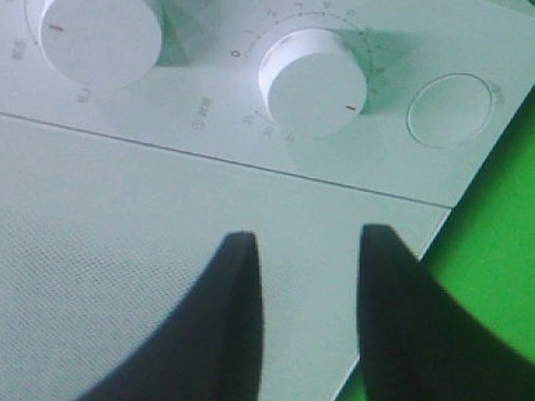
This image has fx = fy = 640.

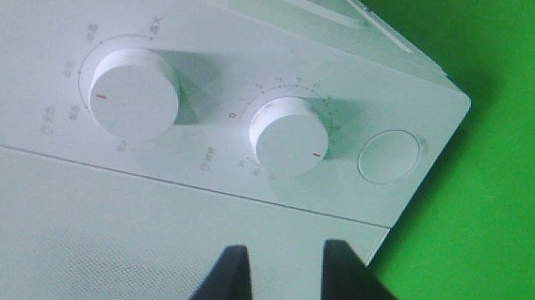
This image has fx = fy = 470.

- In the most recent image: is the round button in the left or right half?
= right
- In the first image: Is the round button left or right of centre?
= right
